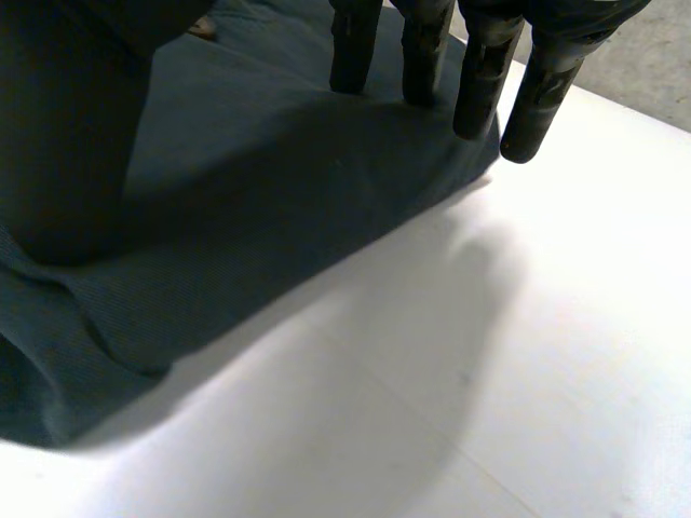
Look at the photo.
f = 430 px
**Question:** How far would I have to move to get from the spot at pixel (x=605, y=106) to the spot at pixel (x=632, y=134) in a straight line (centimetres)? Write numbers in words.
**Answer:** six centimetres

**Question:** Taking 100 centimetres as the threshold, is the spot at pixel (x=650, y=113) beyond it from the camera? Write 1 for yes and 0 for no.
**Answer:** 0

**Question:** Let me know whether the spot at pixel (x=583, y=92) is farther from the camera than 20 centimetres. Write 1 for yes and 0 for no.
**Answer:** 1

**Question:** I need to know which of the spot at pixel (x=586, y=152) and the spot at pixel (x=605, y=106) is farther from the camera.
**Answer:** the spot at pixel (x=605, y=106)

